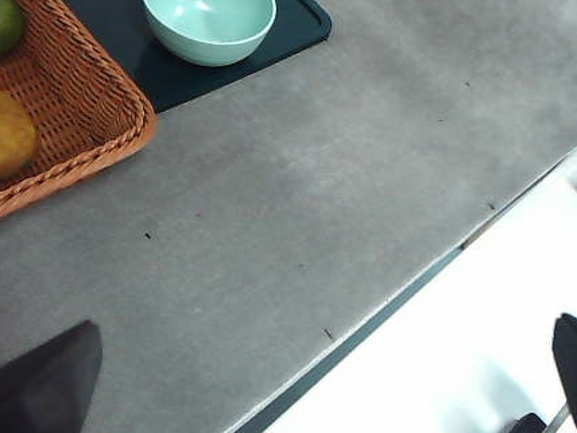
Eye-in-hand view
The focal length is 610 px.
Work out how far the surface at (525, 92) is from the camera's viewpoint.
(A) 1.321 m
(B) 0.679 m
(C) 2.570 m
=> (B)
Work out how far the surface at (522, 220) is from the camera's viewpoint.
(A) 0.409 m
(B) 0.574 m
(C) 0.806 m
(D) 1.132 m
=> (B)
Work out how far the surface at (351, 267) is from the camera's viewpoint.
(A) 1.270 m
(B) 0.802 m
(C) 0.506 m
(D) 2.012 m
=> (C)
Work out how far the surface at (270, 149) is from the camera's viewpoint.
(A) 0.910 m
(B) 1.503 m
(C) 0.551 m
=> (C)
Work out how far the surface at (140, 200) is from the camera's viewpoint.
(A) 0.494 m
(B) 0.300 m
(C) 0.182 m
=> (A)
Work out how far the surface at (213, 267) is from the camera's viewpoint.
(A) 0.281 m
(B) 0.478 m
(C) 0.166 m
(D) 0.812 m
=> (B)
